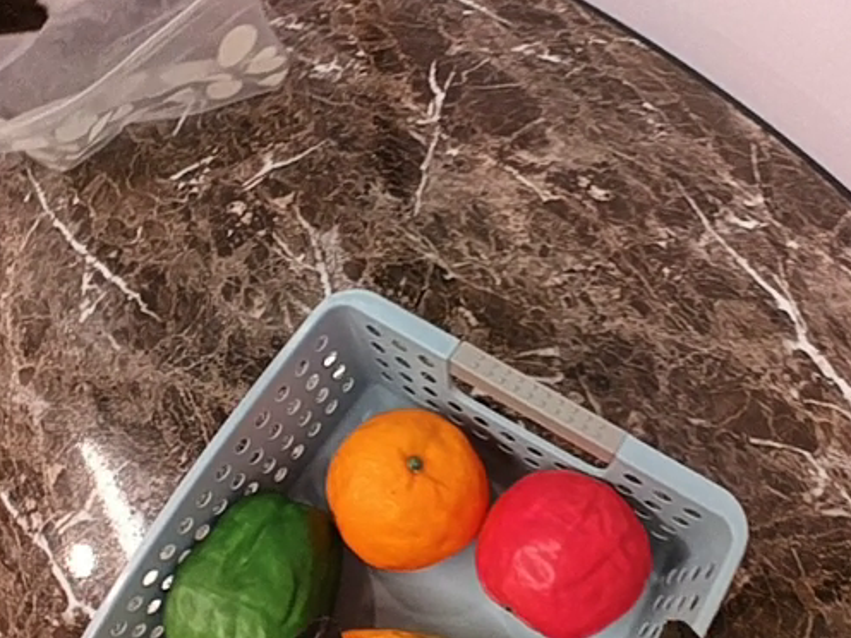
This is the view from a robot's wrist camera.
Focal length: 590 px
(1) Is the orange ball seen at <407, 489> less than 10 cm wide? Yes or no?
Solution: yes
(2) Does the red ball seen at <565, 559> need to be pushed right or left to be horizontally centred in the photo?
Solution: left
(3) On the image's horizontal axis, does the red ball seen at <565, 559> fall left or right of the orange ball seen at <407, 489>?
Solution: right
